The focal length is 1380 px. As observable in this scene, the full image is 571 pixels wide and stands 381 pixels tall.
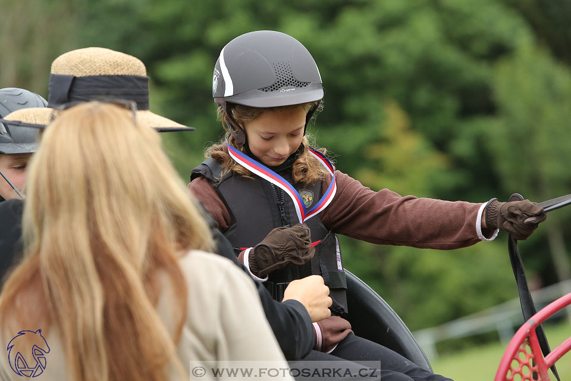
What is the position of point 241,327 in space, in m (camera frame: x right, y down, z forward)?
(-0.12, 0.37, 3.68)

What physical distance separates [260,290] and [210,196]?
7.15 ft

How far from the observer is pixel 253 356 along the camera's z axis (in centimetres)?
374

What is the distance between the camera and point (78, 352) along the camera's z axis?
11.6 ft

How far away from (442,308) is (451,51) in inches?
510

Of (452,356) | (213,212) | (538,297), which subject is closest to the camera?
(213,212)

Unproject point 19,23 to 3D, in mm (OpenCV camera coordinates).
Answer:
(-6842, -4298, 35562)

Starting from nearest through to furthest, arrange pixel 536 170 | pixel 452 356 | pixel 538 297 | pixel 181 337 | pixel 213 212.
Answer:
pixel 181 337, pixel 213 212, pixel 452 356, pixel 538 297, pixel 536 170

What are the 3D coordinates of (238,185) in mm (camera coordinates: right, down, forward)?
(-218, -24, 6453)

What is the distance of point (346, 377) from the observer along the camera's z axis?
5.29 meters

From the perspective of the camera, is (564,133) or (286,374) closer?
(286,374)

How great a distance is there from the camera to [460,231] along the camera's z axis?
6164mm

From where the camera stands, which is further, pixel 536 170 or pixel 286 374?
pixel 536 170

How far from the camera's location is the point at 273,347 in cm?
378

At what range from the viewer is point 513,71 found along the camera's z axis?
146 ft

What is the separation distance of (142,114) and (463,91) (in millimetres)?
46667

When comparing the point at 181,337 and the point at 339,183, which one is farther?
the point at 339,183

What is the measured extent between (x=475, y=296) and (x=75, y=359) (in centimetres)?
3702

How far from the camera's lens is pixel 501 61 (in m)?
48.0

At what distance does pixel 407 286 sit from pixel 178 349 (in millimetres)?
36377

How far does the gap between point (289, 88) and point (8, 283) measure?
2.88 metres

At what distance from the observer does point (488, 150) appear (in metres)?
47.7

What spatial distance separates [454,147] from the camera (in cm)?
4775
